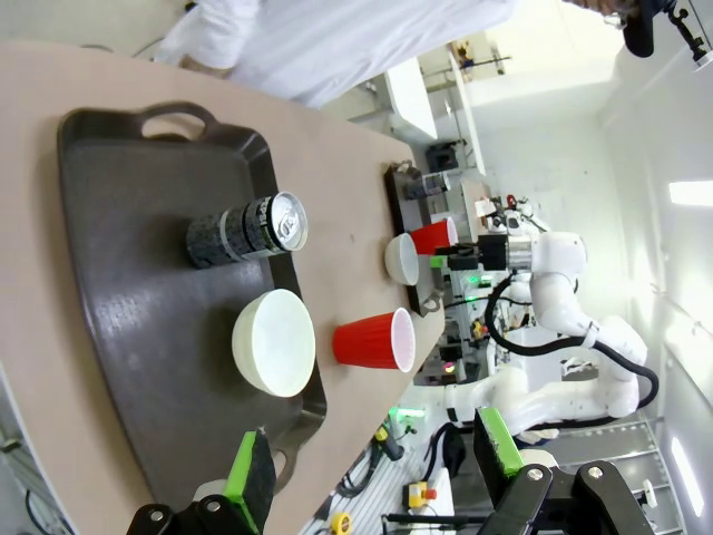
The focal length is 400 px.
What's the minimum gripper opening that fits around the dark can? Roughly is fine.
Roughly 5 cm.
